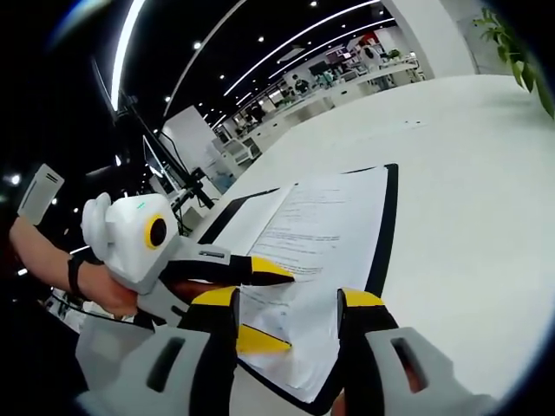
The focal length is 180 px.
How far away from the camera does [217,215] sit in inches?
22.38

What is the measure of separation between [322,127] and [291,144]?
0.462 feet

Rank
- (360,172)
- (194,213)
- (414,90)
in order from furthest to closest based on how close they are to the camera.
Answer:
(194,213), (414,90), (360,172)

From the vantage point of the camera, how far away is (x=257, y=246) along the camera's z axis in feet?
0.907

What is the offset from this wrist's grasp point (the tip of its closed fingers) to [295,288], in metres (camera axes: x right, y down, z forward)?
(0.007, 0.016, 0.051)

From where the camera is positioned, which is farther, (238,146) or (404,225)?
(238,146)

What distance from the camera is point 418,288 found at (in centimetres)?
11.0

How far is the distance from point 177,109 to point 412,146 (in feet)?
17.736

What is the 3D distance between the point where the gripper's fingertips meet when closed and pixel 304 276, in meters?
0.059

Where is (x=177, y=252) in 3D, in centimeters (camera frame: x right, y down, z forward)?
(-10.9, 4.1, 16.0)

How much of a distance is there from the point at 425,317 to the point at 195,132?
507.5cm

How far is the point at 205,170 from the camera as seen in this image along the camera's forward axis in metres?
4.055

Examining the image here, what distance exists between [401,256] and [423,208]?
6.5cm

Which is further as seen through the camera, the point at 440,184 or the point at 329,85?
the point at 329,85

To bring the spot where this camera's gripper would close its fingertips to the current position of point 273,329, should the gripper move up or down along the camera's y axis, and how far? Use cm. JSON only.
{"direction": "down", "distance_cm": 4.9}

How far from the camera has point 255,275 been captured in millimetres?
177

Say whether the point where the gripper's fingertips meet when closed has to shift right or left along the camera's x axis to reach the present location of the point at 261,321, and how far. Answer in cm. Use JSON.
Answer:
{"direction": "left", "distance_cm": 2.8}

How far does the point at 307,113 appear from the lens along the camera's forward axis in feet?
9.334

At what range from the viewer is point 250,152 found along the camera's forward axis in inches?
121.36

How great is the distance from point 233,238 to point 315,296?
0.241 metres

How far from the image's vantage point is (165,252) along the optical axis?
13.5cm

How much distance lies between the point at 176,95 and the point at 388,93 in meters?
4.614

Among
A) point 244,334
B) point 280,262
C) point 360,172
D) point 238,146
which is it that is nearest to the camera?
point 244,334

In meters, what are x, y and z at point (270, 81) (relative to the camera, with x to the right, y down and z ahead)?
(-0.423, -4.052, 4.629)

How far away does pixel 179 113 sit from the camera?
12.363 feet

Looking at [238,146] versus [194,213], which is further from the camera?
[238,146]

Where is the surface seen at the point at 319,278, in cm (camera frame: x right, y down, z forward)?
(3.4, 6.5, 17.0)
